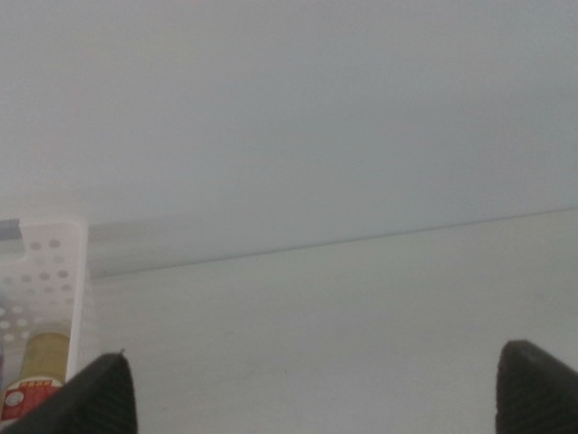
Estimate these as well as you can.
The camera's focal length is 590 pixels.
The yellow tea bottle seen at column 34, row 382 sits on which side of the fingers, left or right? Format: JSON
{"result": "left"}
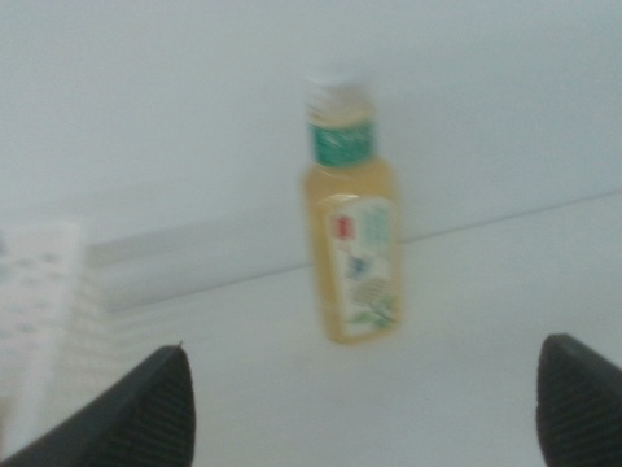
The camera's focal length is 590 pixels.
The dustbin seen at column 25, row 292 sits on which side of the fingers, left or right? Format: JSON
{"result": "left"}
